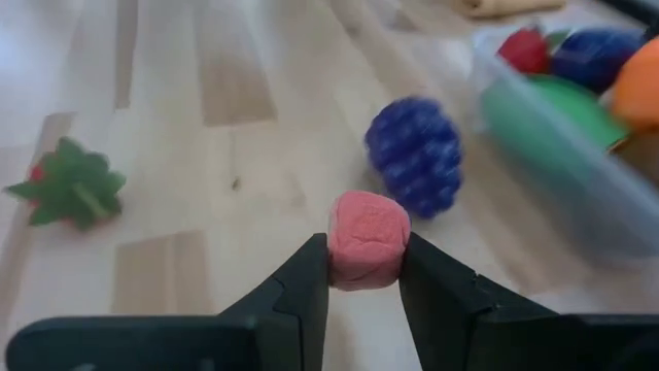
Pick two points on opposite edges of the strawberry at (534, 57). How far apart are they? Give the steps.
True size ≈ 3.3 cm
Edges: (511, 35), (547, 70)
Size in pixels = √((547 − 511)² + (70 − 35)²) = 50 px
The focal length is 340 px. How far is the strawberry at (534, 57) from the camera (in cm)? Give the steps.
Distance from the camera = focal length × true size / size in pixels = 340 × 3.3 / 50 = 22.4 cm
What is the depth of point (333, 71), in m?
0.266
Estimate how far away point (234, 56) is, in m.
0.263
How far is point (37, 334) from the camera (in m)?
0.035
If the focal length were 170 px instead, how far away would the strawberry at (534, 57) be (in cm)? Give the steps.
Distance from the camera = focal length × true size / size in pixels = 170 × 3.3 / 50 = 11.2 cm
